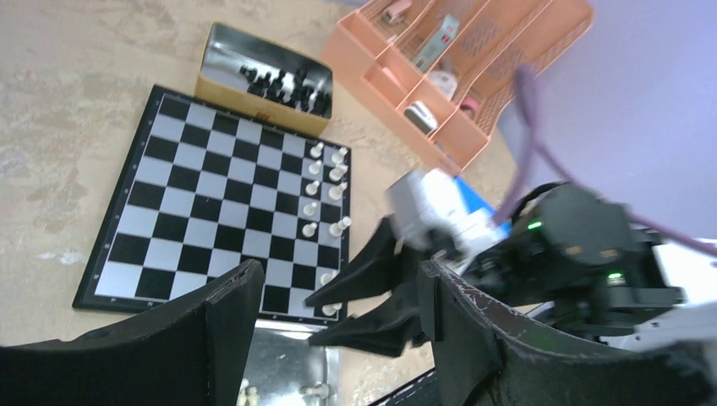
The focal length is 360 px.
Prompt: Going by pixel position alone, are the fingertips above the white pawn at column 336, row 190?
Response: no

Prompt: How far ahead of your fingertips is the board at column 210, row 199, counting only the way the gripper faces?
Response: approximately 21.7 cm

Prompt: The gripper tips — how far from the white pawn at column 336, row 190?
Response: approximately 37.5 cm

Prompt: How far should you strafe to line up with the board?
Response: left 17.6 cm

